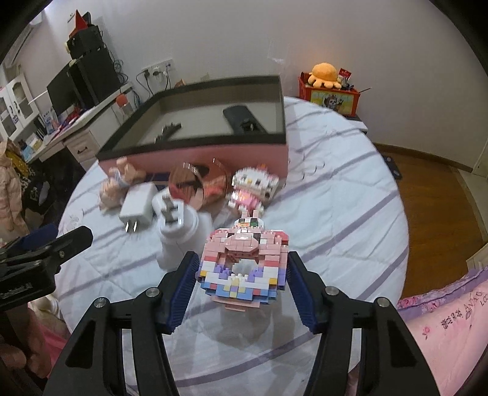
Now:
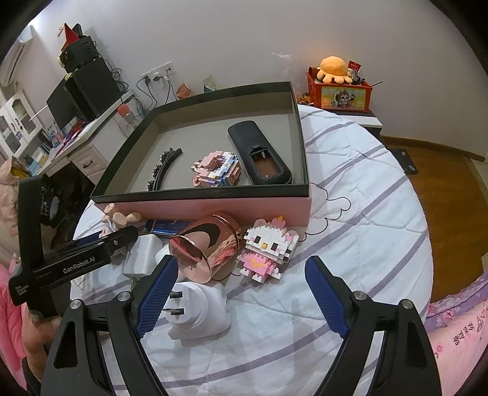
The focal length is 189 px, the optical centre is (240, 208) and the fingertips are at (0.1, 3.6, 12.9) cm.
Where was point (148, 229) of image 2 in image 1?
[148, 180]
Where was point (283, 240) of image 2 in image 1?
[265, 177]
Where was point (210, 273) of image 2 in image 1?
[202, 201]
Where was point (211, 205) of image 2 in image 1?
[205, 154]
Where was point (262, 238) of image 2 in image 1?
[248, 176]
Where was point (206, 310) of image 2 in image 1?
[197, 225]
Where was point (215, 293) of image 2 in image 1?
[205, 218]
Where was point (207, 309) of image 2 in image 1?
[198, 225]
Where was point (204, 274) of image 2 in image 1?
[197, 202]
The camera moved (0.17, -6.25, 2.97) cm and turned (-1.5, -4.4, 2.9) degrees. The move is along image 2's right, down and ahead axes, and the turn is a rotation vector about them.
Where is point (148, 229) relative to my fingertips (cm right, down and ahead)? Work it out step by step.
Same point in image 1: (148, 180)
Lens distortion: too large to triangulate
Depth by eye ~ 20.7 cm
Right of the camera ~ -11.0 cm
Down from the camera ~ 2.5 cm
From the fingertips = (right, down, depth) - fingertips = (-11.0, 2.5, 20.7) - (0.1, 3.6, 12.9) = (-11.1, -1.1, 7.8) cm
Between the fingers? no
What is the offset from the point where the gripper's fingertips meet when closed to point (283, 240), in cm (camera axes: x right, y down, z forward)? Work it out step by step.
Same point in image 1: (265, 177)
Lens distortion: small
With the camera's turn undone = (265, 177) rotated by (1.5, 4.4, -2.9) degrees = (278, 170)
Shift in y = 170 - 240 = -70 px
Pixels from centre = 170 - 208 = -38 px
Depth = (focal length * move down - pixels from centre * move ahead) / shift = (189 * (-6.25) - (-38) * 2.97) / (-70) = (-1181.25 - (-112.86)) / (-70) = -1068.39 / (-70) = 15.3 cm
Right of the camera = (x - centre x) * depth / focal length = (283 - 240) * 15.3 / 189 = 3.5 cm
Down from the camera = (y - centre y) * depth / focal length = (240 - 208) * 15.3 / 189 = 2.6 cm
From the fingertips = (right, down, depth) - fingertips = (3.5, 2.6, 15.3) - (0.1, 3.6, 12.9) = (3.4, -1.0, 2.4) cm
Between the fingers? no
